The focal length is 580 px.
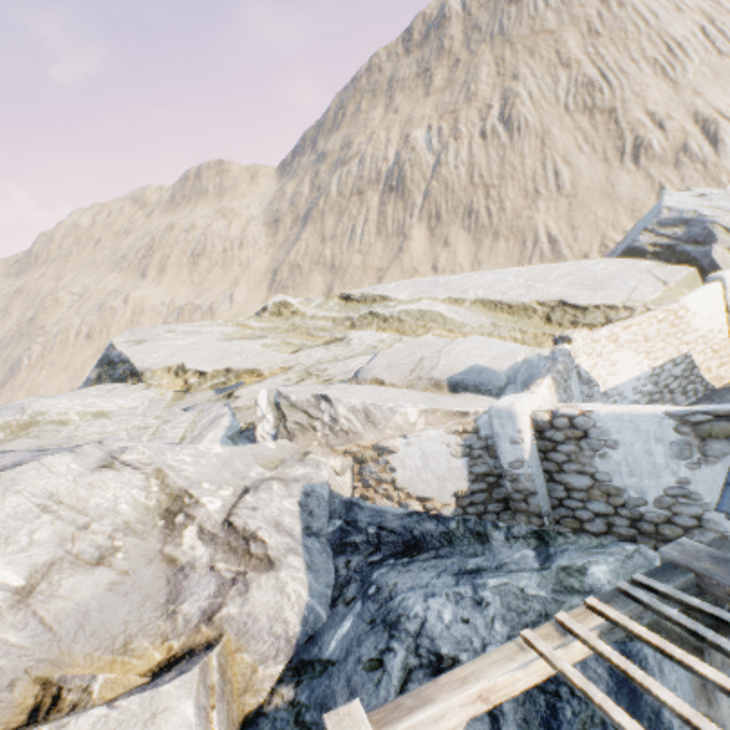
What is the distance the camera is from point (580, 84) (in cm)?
6076

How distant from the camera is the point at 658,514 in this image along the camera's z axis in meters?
7.98

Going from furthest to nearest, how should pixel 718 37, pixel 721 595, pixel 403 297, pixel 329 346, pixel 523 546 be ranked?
pixel 718 37 → pixel 403 297 → pixel 329 346 → pixel 523 546 → pixel 721 595

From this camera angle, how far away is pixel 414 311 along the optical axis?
65.5ft

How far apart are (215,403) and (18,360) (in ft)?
251

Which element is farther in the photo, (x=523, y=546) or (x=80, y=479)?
(x=80, y=479)

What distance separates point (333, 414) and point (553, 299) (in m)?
11.8

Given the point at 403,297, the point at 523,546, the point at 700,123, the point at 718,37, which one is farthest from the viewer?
the point at 718,37

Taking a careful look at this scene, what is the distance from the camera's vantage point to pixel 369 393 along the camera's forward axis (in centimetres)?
1195

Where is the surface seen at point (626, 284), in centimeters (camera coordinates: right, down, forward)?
(944, -282, 2065)

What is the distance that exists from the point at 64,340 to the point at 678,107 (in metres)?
74.6

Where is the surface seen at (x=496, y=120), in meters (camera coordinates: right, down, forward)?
(14.29, -25.91, 64.62)

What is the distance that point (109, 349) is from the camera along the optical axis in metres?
20.4

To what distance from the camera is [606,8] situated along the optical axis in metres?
66.4

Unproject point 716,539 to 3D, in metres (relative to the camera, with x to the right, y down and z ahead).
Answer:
(2.75, 1.37, 4.22)

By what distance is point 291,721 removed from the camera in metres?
6.32

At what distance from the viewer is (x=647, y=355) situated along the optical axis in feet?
51.0

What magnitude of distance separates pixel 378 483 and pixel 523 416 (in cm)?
318

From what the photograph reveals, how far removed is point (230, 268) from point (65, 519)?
250 ft

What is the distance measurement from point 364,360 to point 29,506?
34.5ft

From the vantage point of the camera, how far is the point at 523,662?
354 cm

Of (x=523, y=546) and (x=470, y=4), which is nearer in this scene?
(x=523, y=546)
